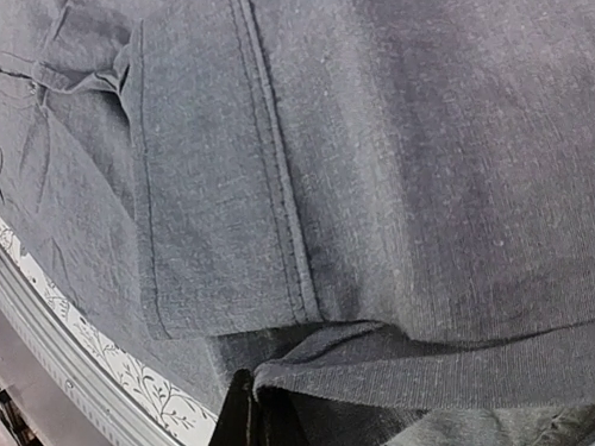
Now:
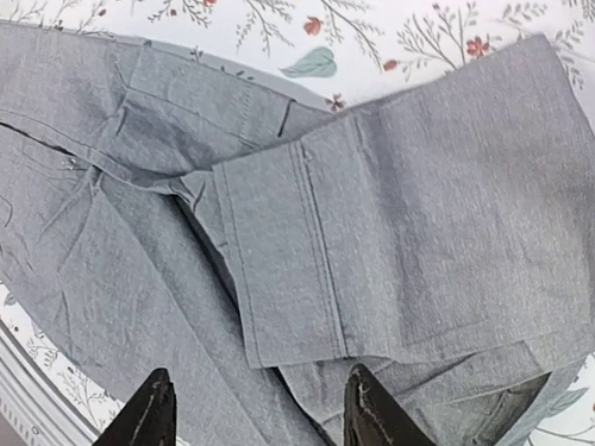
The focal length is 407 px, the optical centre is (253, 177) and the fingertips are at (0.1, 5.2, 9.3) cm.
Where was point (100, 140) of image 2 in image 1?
[42, 51]
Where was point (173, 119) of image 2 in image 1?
[113, 3]
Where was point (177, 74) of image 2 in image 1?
out of view
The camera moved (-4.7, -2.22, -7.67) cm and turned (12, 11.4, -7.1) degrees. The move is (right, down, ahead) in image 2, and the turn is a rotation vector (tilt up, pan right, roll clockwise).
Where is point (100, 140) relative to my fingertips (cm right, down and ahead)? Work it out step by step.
In image 1: (42, 51)
Lens distortion: too large to triangulate
Depth by eye ~ 27.1 cm
Right of the camera ~ -10.7 cm
Down from the camera ~ -2.6 cm
Offset = (right, down, depth) - fingertips = (-10.7, -2.6, 27.1) - (0.1, 5.2, 9.3) = (-10.8, -7.8, 17.8) cm
Between the fingers? no
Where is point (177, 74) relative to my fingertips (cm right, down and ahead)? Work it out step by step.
In image 1: out of view, so can't triangulate
Depth by eye ~ 25.6 cm
Right of the camera ~ -4.9 cm
Down from the camera ~ -6.7 cm
Offset = (right, down, depth) - fingertips = (-4.9, -6.7, 25.6) - (0.1, 5.2, 9.3) = (-5.0, -11.9, 16.3) cm
Between the fingers? no
